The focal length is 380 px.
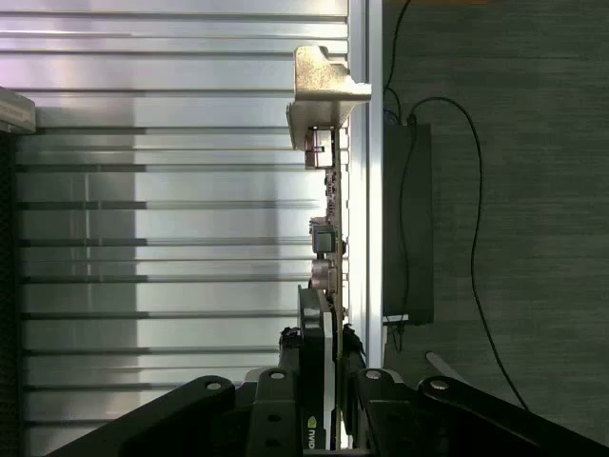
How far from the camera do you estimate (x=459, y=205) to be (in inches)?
49.52

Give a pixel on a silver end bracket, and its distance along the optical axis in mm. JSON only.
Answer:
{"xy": [324, 81], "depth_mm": 121}

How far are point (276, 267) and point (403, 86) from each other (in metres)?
1.07

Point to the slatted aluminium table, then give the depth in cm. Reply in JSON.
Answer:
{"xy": [170, 190], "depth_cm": 38.4}

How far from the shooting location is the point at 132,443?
0.255 feet

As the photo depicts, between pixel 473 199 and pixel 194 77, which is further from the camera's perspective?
pixel 473 199

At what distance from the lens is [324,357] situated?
0.13m

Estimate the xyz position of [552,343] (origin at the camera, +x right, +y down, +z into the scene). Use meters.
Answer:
(0.858, 0.380, 1.278)

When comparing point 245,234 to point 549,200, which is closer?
point 245,234

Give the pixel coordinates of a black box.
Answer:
(408, 224)

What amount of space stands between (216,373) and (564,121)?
1.41 metres

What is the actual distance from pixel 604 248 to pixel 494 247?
39.2 cm

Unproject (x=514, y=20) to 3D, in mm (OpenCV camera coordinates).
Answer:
(709, -715, 1247)

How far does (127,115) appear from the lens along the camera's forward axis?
1.255 ft

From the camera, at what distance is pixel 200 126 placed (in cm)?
38.4

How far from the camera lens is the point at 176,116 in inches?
15.09

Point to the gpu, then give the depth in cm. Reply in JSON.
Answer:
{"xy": [330, 238], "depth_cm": 14.6}

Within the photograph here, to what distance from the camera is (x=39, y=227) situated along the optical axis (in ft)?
1.26

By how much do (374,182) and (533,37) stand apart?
1.31 meters

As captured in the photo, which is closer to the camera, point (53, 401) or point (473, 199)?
point (53, 401)

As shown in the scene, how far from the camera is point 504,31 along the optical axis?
124.7 centimetres
